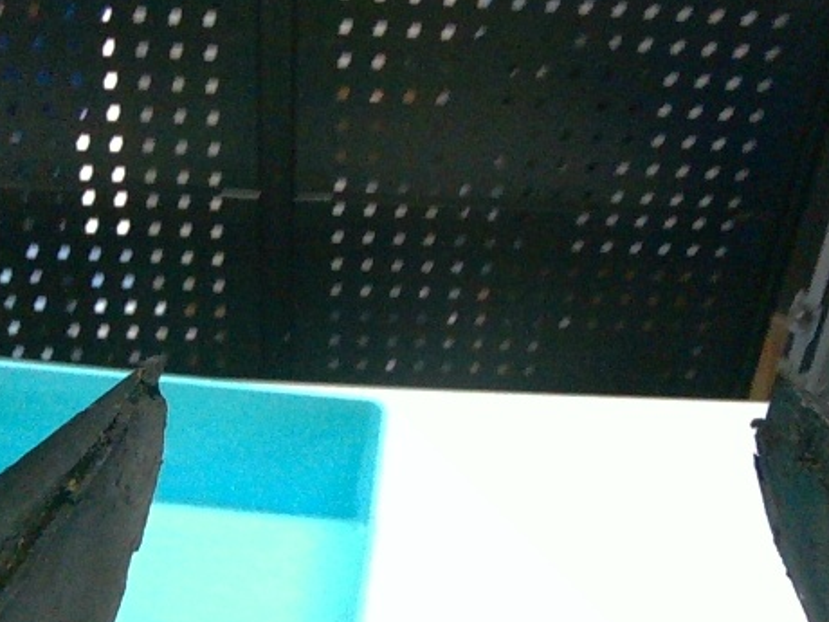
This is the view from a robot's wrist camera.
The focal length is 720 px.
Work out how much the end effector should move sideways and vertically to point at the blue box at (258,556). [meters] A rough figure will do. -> left 0.10 / down 0.32
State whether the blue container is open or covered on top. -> Open
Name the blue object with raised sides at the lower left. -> A blue bin or tray
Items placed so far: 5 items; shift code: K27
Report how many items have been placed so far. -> 5 items
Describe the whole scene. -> A blue open container sits on a bright white surface, with dark gripper fingers visible at the left and right edges. Behind the surface is a dark panel full of small holes, with light showing through many of them.
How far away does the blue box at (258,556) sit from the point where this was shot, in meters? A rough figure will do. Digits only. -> 0.44
